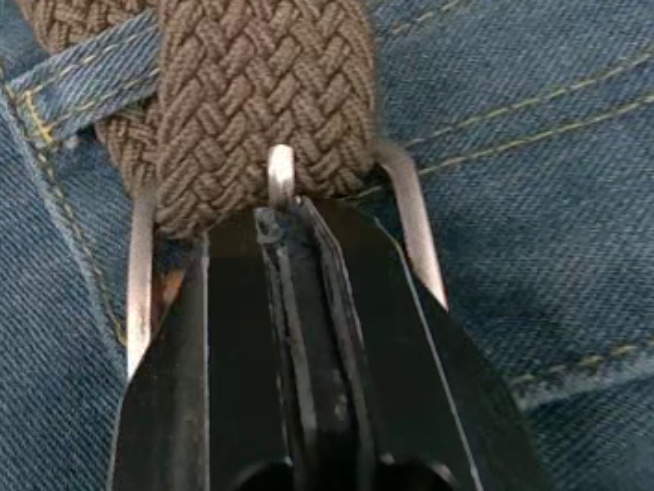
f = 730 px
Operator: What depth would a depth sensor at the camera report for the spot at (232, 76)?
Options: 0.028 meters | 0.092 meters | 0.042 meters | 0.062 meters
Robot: 0.092 meters
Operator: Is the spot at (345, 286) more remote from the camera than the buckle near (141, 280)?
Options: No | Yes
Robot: No
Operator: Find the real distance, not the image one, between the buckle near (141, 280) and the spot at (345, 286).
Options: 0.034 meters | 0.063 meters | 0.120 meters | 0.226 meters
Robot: 0.034 meters
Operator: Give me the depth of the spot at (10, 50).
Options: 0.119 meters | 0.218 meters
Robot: 0.119 meters
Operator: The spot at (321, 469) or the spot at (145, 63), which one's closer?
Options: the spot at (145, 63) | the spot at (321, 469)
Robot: the spot at (321, 469)
